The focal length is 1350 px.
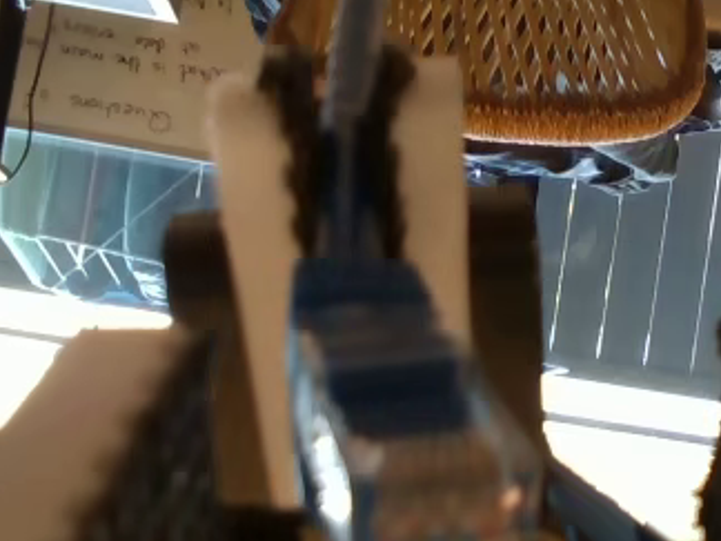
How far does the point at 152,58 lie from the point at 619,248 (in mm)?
1288

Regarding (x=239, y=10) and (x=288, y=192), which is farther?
(x=239, y=10)

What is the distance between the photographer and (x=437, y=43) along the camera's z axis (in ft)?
4.960

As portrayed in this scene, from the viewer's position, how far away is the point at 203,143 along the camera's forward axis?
252.5 centimetres

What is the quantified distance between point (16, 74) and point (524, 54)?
3.452ft

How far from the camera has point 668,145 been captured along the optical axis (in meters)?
2.235

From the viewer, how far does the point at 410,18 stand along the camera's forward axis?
1517mm

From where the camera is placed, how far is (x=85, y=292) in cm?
316.1

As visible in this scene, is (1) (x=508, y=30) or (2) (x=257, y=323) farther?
(1) (x=508, y=30)

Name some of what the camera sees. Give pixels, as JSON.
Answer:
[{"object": "plug", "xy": [410, 446]}]

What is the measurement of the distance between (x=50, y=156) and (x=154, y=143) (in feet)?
2.172

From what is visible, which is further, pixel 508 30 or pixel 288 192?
pixel 508 30

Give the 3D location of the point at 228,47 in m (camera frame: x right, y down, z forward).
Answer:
(-0.235, -0.397, 2.514)

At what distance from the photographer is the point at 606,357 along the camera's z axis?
3251 millimetres

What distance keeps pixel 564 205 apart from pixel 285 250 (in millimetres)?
3157

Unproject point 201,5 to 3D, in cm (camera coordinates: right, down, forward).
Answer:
(-28.0, -46.9, 250.8)

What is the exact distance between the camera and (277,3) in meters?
2.091

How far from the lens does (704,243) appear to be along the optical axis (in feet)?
10.522
